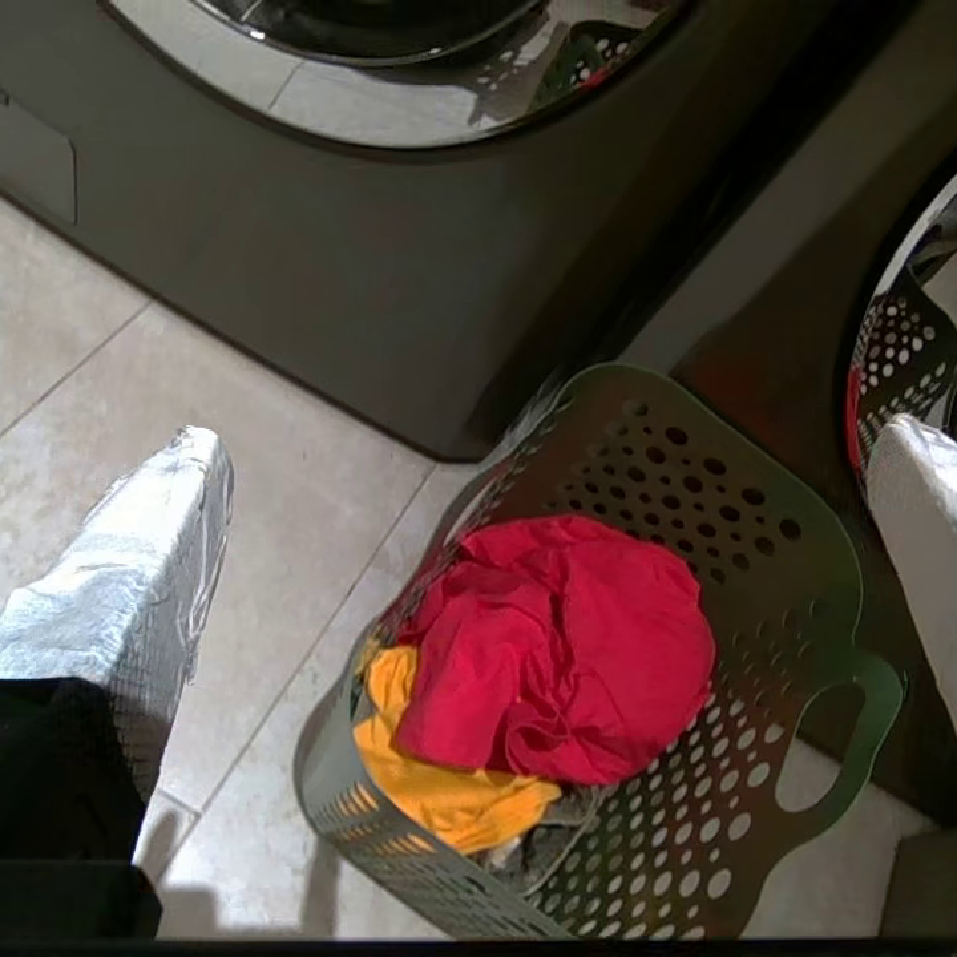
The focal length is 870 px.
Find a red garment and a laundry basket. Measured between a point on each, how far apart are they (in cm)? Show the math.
Red garment: at (558, 629), depth ≈ 70.2 cm
Laundry basket: at (629, 456), depth ≈ 71.9 cm
Gap across the image ≈ 15.2 cm
Depth gap = 71.9 − 70.2 = 1.7 cm
Straight-line distance = √(gap across the image² + depth gap²) = √(15.2² + 1.7²) = 15.3 cm
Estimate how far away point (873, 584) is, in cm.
69.2
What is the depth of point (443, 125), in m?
0.598
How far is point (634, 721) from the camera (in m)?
0.666
